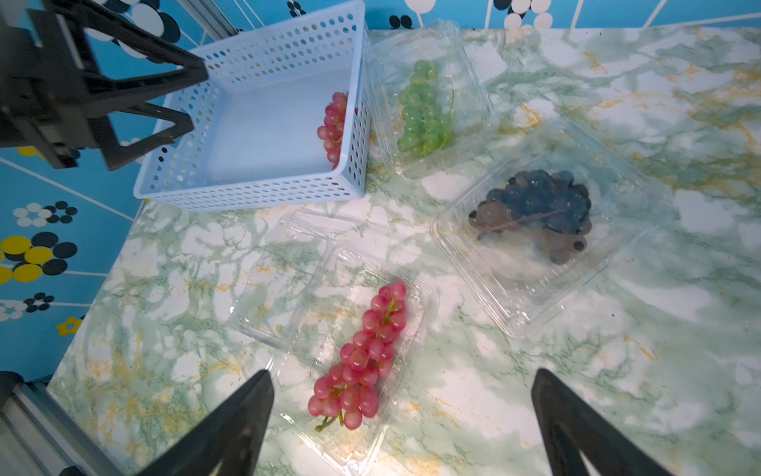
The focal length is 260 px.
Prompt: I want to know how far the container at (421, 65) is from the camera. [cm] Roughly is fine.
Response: The camera is 37 centimetres from the container at (421, 65).

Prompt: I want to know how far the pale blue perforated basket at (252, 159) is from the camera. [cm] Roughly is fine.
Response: The camera is 45 centimetres from the pale blue perforated basket at (252, 159).

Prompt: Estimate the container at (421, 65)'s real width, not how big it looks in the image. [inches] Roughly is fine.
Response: Just about 6 inches.

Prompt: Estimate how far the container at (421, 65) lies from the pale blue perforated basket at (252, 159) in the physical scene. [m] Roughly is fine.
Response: Straight line: 0.30 metres.

